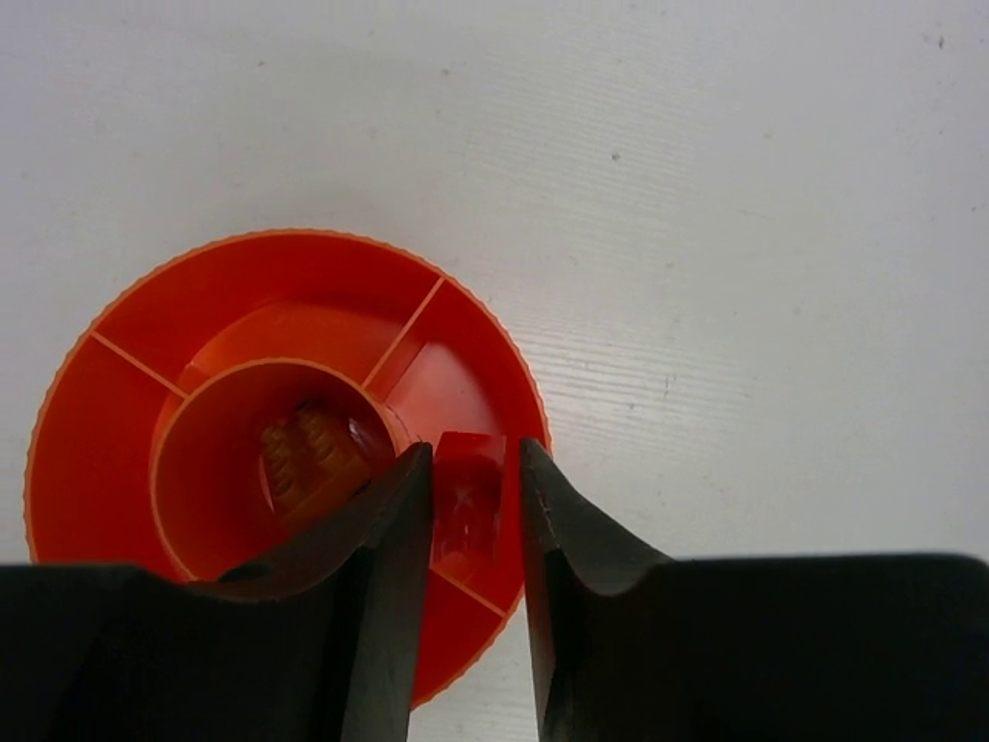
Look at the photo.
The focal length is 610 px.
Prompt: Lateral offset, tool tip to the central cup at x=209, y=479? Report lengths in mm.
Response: Close to 77 millimeters left.

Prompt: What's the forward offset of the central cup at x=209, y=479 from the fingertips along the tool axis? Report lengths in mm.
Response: 8 millimeters.

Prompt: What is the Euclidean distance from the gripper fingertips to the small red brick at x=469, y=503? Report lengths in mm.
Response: 12 millimeters, roughly.

